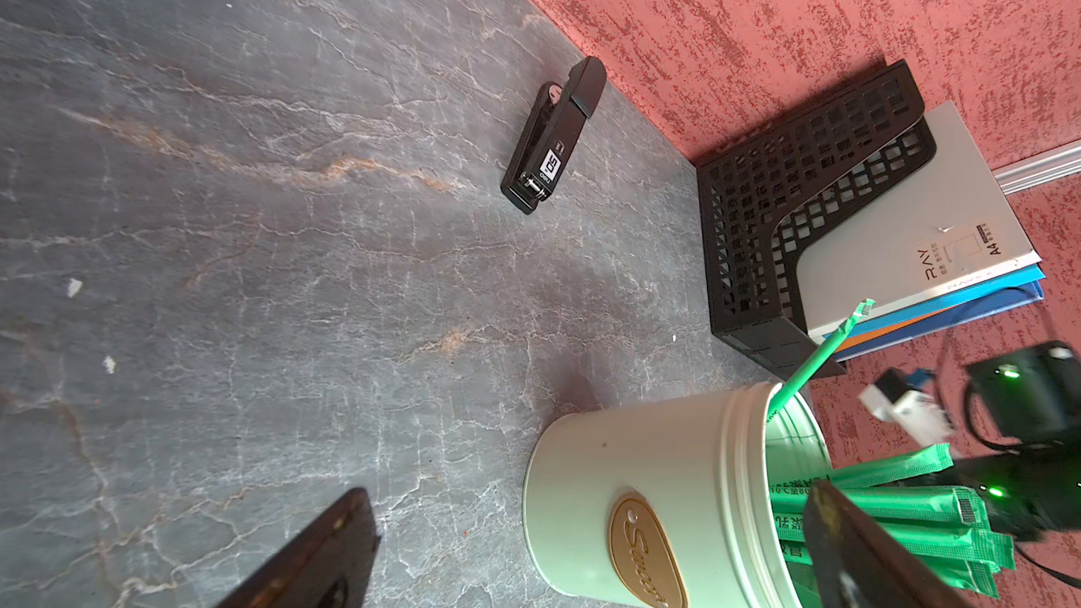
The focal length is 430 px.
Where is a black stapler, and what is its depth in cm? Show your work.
Position in the image: (565, 104)
Opposite edges: (514, 204), (589, 56)
Size in the image = √((589 - 514)² + (204 - 56)²) = 166 px
True size ≈ 14.4 cm
Distance = focal length · true size / size in the image = 430 · 14.4 / 166 = 37.3 cm
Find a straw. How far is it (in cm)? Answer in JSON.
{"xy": [839, 334], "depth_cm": 21.4}
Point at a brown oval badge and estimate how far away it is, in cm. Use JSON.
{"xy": [642, 556], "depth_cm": 21.4}
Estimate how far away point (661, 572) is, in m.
0.209
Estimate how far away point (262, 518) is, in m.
0.178
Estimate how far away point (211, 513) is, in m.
0.167
